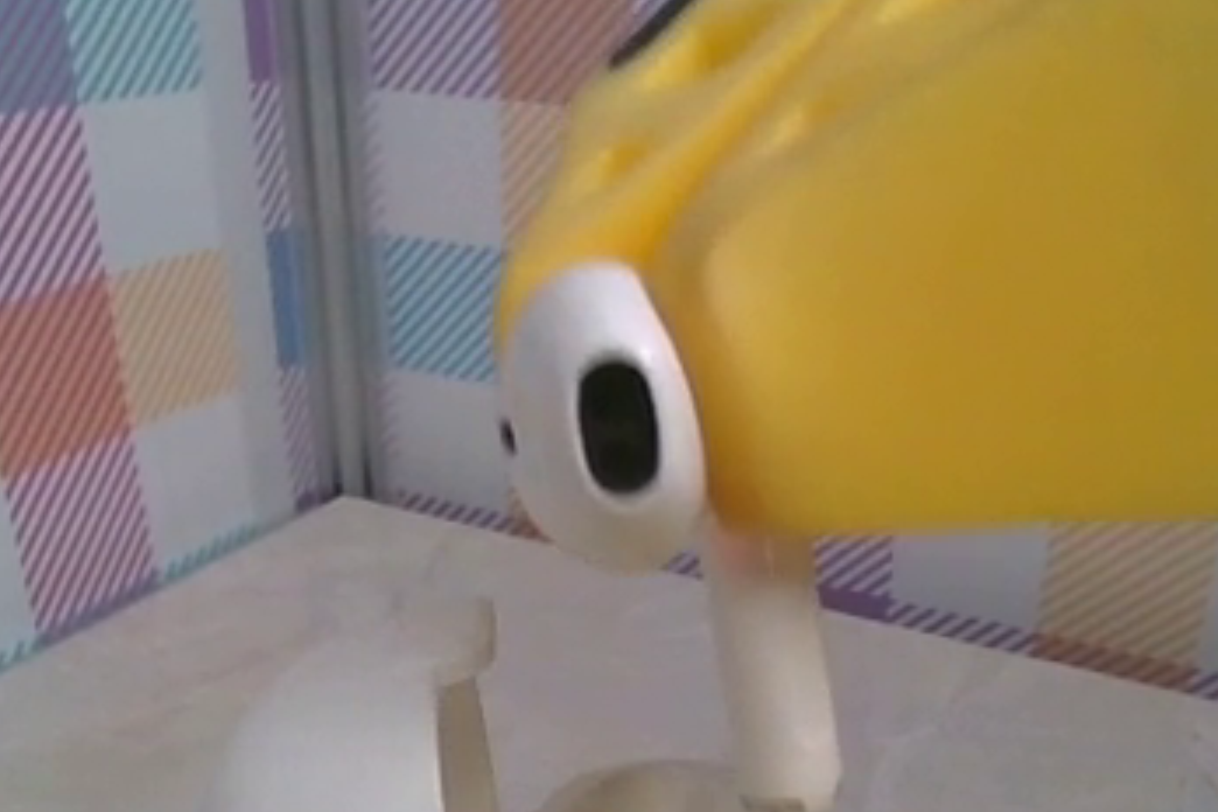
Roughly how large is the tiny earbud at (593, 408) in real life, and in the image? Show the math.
Physical size ≈ 1.6 cm
Opposite edges: (553, 277), (642, 568)
Size in pixels = √((642 − 553)² + (568 − 277)²) = 304 px
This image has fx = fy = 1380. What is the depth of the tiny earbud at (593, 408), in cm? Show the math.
Depth = focal length × physical size / size in pixels = 1380 × 1.6 / 304 = 7.3 cm
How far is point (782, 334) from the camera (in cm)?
6.7
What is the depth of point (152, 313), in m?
0.772
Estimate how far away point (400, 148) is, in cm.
84.7
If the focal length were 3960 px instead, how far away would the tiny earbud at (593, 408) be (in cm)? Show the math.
Depth = focal length × physical size / size in pixels = 3960 × 1.6 / 304 = 20.8 cm
